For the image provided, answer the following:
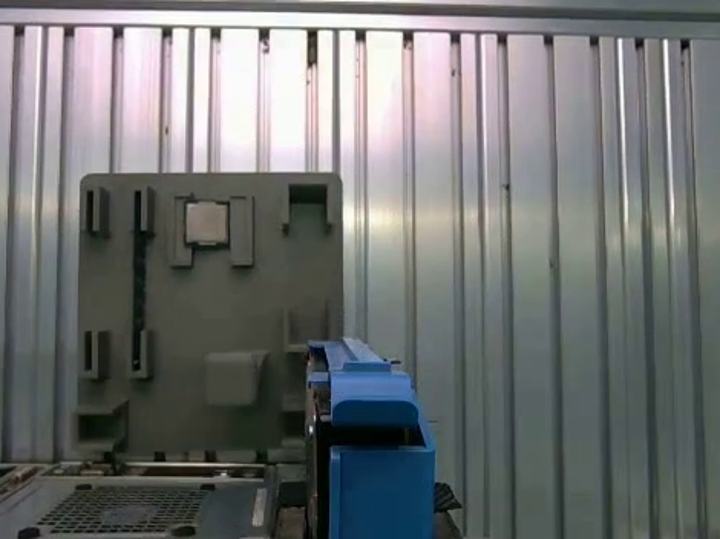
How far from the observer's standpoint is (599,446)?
50.6 cm

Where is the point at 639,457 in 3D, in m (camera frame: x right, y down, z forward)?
(0.229, 0.154, 0.509)

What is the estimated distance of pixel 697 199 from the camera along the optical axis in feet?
1.744

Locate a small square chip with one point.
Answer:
[204,222]

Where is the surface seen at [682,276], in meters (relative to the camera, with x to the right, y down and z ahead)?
(0.270, 0.006, 0.525)

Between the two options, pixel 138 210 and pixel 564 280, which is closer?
pixel 138 210

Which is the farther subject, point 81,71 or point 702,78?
point 702,78

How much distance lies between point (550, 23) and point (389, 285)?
26.2 centimetres

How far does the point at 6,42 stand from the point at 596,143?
0.497 meters

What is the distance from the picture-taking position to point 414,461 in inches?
4.69

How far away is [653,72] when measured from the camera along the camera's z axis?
0.535m

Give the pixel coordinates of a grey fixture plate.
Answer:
(210, 317)

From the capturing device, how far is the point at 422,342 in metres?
0.496

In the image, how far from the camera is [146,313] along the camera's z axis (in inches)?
18.26

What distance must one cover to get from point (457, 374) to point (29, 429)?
0.342m

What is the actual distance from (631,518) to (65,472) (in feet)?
1.462

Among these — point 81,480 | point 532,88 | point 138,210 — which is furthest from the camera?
point 532,88

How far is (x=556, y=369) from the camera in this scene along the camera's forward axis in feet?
1.664

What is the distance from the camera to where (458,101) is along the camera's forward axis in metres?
0.517

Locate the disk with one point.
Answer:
(371, 484)
